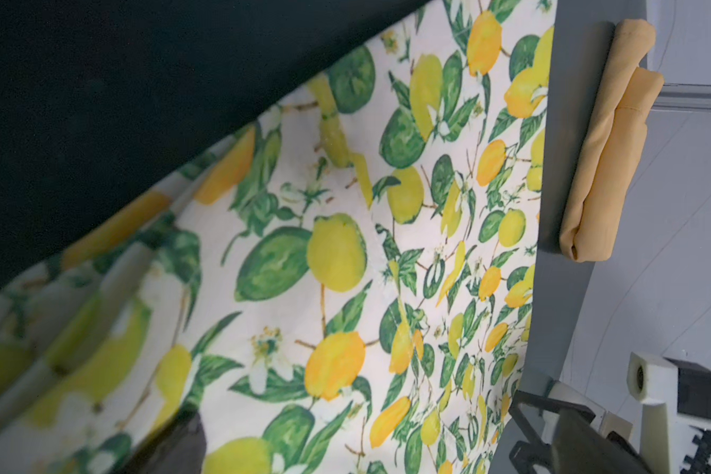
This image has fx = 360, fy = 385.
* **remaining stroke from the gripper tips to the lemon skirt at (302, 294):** 1.6 inches
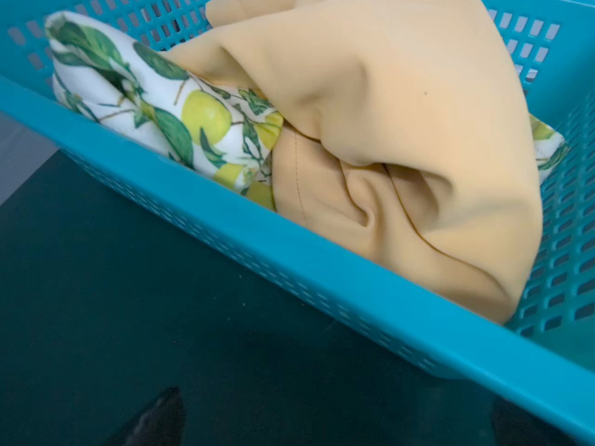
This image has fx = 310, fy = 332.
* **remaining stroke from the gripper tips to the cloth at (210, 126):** 2.7 inches
